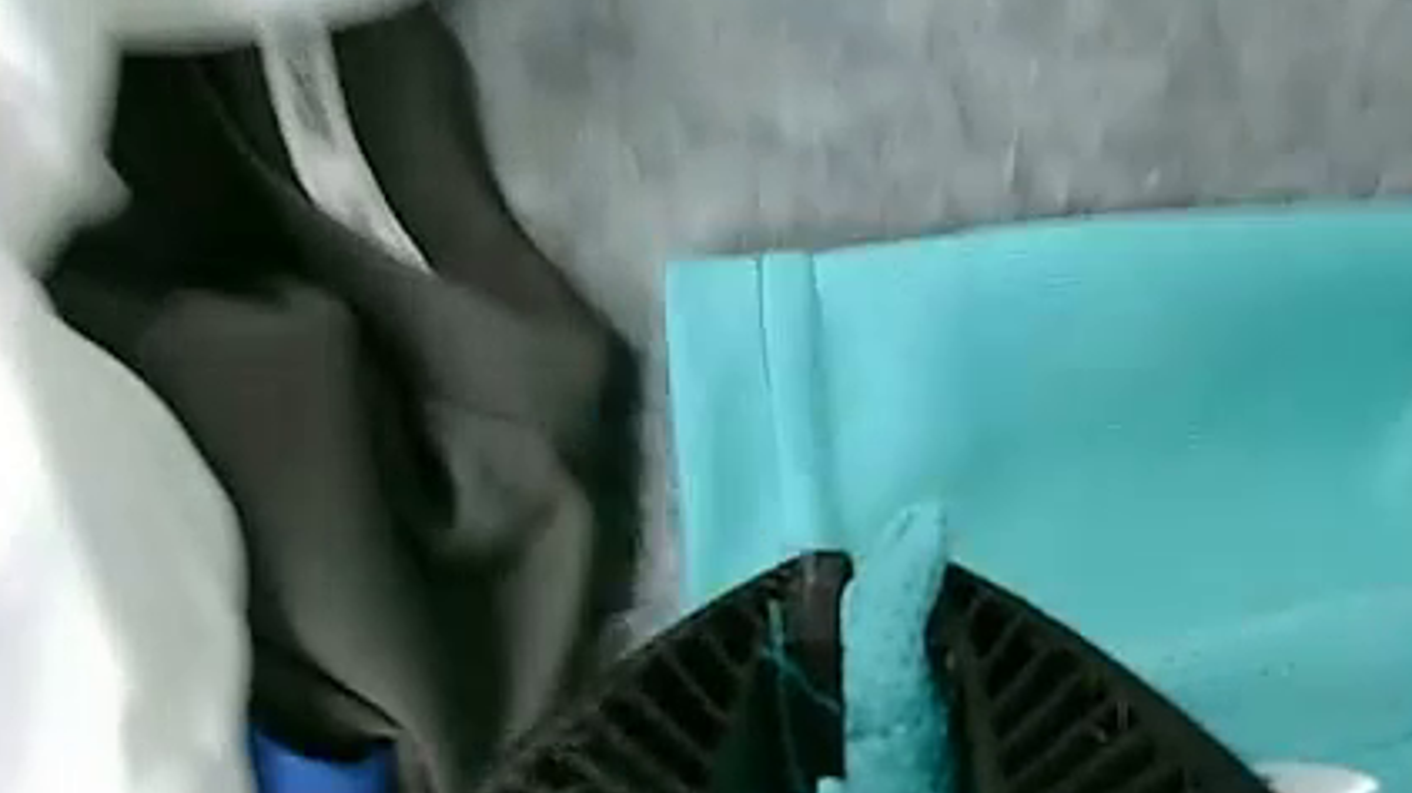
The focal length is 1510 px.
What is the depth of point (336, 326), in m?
0.215
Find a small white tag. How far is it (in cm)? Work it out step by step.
Location: (299, 68)
Opposite edges: (279, 28), (370, 240)
Apparent size = √((370 − 279)² + (240 − 28)²) = 231 px
Physical size ≈ 3.4 cm
Depth = focal length × physical size ÷ apparent size = 1510 × 3.4 ÷ 231 = 22.2 cm
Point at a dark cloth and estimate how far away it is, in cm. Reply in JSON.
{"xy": [419, 443], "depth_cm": 22.0}
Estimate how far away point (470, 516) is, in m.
0.218
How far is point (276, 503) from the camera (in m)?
0.209
